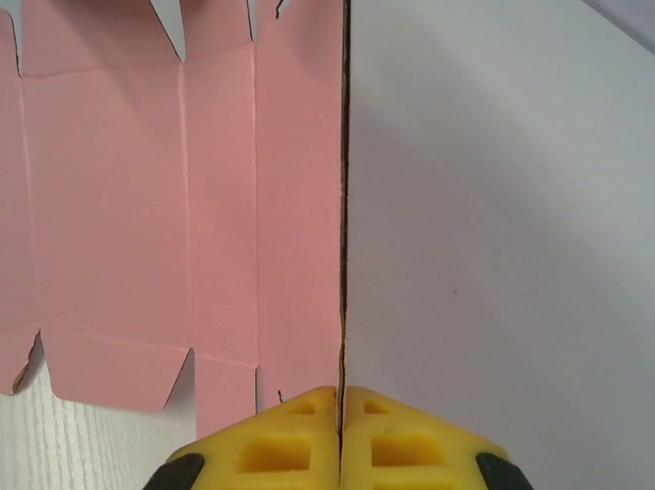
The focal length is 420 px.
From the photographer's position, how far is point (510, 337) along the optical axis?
0.251 m

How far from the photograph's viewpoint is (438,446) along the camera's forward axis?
67 millimetres

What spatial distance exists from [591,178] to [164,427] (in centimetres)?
33.9

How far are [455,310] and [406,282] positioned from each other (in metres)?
0.035

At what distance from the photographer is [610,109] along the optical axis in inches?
13.99

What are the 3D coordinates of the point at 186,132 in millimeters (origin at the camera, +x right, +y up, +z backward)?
(-62, 49, -184)

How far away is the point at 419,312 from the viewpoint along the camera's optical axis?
0.851ft

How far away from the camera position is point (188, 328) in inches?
7.63

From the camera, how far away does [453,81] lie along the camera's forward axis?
372mm

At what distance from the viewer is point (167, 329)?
0.196 meters

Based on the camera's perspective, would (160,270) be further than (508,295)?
No

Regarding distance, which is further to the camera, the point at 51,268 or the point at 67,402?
the point at 67,402

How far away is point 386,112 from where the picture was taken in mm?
350

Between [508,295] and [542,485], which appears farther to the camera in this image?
[508,295]

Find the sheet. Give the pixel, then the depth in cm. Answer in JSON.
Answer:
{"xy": [131, 205], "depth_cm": 19.2}

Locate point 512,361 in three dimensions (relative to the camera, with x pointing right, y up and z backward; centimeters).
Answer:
(11.0, -6.9, -24.4)

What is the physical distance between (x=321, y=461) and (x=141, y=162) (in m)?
0.168

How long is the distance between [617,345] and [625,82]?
0.863ft
